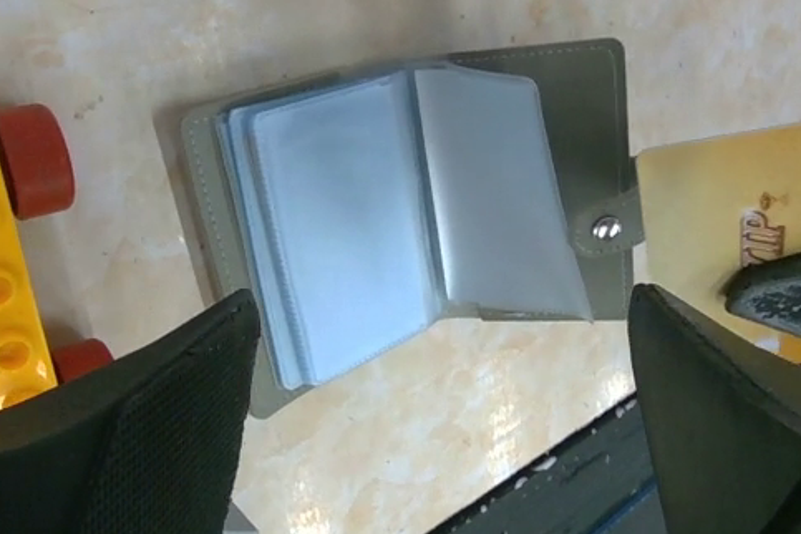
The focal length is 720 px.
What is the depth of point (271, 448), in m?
0.250
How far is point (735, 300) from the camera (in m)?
0.175
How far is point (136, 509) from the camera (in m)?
0.087
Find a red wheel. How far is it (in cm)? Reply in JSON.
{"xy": [33, 151], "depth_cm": 16.3}
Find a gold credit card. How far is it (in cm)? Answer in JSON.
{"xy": [755, 196], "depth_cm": 15.9}
